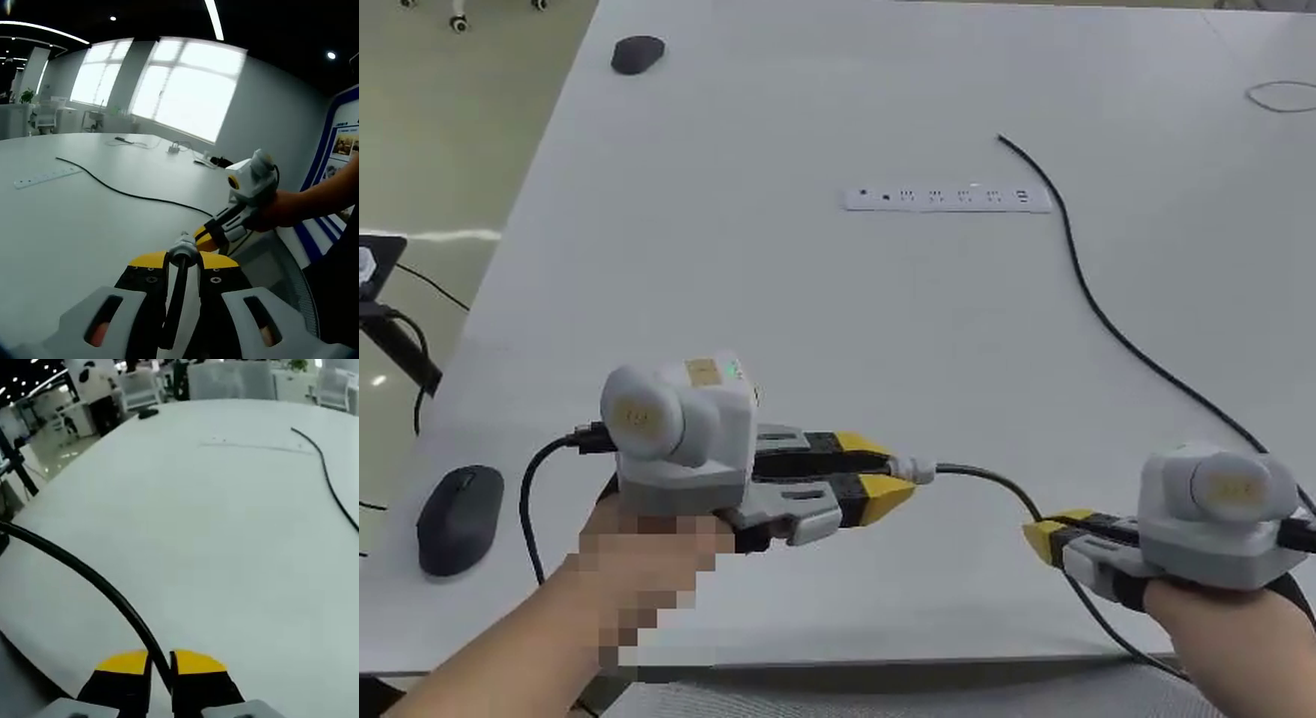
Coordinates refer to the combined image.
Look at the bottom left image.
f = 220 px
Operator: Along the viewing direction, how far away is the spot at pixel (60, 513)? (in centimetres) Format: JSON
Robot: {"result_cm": 43.0}
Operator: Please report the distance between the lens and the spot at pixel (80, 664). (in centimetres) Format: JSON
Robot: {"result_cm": 19.9}
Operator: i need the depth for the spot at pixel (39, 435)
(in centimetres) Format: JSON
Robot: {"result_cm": 401.1}
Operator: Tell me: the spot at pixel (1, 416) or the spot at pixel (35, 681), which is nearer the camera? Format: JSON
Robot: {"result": "spot at pixel (35, 681)"}
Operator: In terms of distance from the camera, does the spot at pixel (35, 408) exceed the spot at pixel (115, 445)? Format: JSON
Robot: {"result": true}
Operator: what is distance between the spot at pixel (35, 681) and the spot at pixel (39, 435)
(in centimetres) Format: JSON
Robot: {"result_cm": 566.7}
